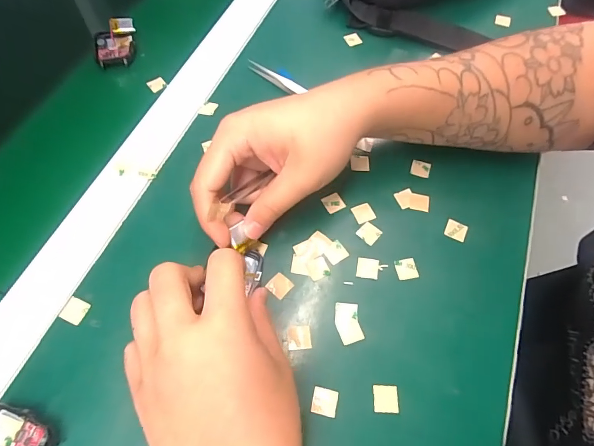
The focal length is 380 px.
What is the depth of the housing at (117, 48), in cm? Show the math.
Endpoints: (94, 50), (136, 50)
Actual size ≈ 4.1 cm
Size in the image = 136 − 94 = 42 px
Depth = focal length × actual size / size in the image = 380 × 4.1 / 42 = 37.1 cm
